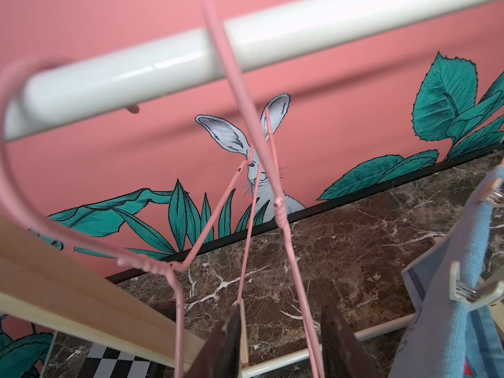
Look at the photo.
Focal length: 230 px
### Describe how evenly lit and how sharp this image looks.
The scene is fairly evenly lit and mostly sharp, though the dark gripper tips at the bottom are blurry.

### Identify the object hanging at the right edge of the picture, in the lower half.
It is a piece of light blue fabric, held by clips.

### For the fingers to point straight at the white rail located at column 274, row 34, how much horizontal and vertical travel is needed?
0.0 inches to the left and 3.7 inches up, then it's aligned.

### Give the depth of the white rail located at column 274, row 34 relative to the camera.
Its depth is about 2.5 inches.

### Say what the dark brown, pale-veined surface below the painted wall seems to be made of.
Marble or marble-look stone

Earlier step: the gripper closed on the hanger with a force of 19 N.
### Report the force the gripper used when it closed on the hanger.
The gripper closed with a force of 19 N.

